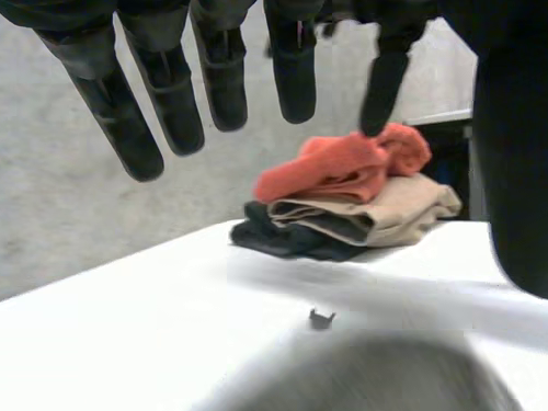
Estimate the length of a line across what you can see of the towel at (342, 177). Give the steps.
Physical size ≈ 8.3 cm
Opposite edges: (336, 138), (347, 200)
Size in pixels = √((347 − 336)² + (200 − 138)²) = 63 px
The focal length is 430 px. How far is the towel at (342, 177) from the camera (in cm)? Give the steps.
Depth = focal length × physical size / size in pixels = 430 × 8.3 / 63 = 56.7 cm
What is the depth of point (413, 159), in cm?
61.9
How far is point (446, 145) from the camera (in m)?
1.752
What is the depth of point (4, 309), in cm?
58.6
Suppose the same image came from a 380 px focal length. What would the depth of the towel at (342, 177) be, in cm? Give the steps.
Depth = focal length × physical size / size in pixels = 380 × 8.3 / 63 = 50.1 cm
